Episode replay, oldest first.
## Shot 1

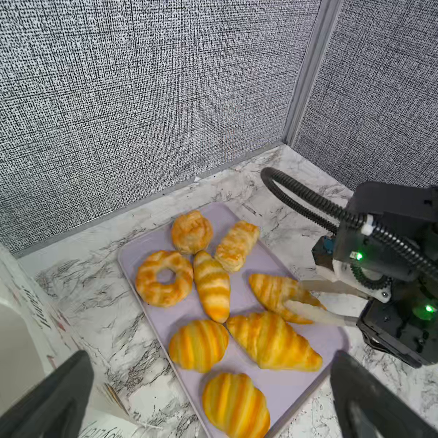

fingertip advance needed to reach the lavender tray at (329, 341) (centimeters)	22
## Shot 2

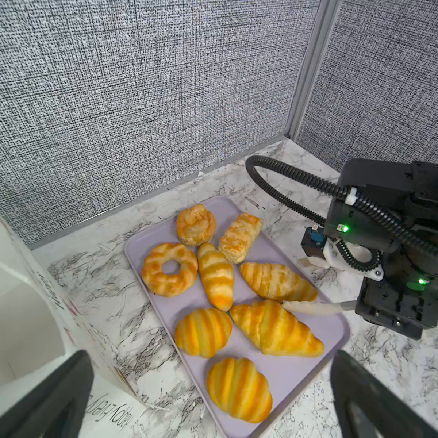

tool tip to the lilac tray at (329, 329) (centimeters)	41
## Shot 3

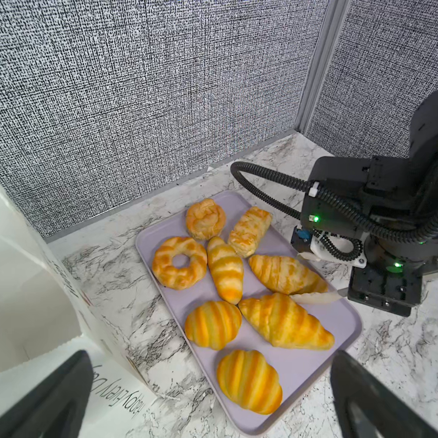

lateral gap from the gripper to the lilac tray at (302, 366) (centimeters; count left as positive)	-15
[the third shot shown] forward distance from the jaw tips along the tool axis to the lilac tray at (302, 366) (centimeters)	18
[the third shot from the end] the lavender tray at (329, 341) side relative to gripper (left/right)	right
